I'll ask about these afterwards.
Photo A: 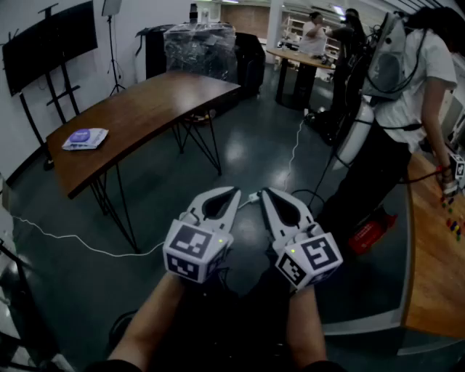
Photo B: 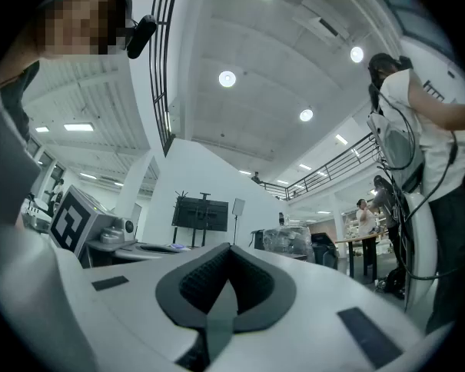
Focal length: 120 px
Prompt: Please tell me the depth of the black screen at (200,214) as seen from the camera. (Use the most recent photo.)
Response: 7.7 ft

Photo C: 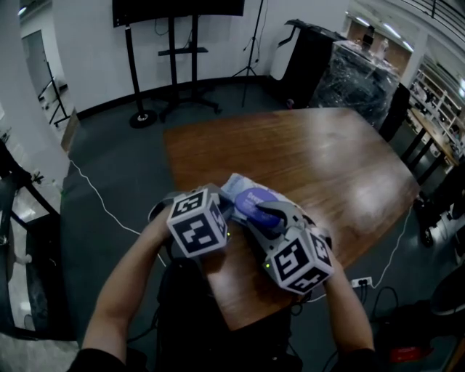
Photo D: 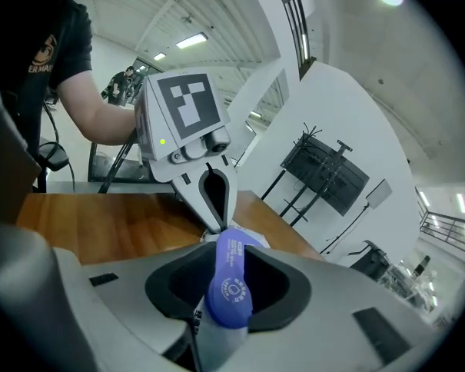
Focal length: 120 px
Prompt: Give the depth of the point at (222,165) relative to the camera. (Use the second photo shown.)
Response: 11.3 ft

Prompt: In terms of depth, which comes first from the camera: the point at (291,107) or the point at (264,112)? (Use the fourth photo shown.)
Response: the point at (291,107)

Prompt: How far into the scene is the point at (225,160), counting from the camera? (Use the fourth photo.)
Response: 0.5 ft

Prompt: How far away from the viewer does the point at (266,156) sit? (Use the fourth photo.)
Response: 6.9 ft

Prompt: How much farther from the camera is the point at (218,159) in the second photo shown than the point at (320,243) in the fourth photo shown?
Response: 6.1 ft

